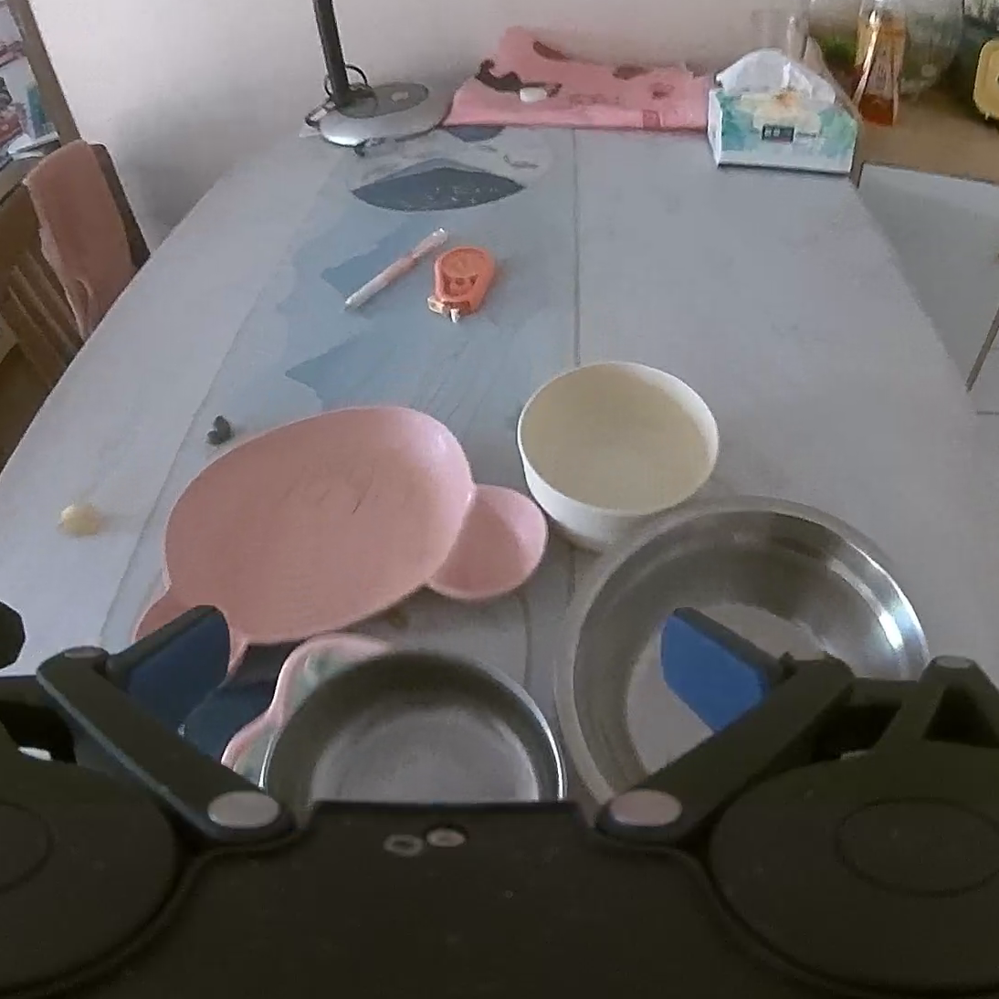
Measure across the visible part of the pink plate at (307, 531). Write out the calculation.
Real span ≈ 19.5 cm
Opposite edges: (168, 579), (470, 469)
Span in the image = √((470 - 168)² + (579 - 469)²) = 321 px
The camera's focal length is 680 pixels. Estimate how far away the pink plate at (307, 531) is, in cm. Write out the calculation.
Distance from the camera = focal length × real span / span in the image = 680 × 19.5 / 321 = 41.3 cm
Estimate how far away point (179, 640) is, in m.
0.106
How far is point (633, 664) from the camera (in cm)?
33.0
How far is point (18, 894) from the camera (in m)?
0.038
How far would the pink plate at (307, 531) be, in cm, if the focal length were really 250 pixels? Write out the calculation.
Distance from the camera = focal length × real span / span in the image = 250 × 19.5 / 321 = 15.2 cm
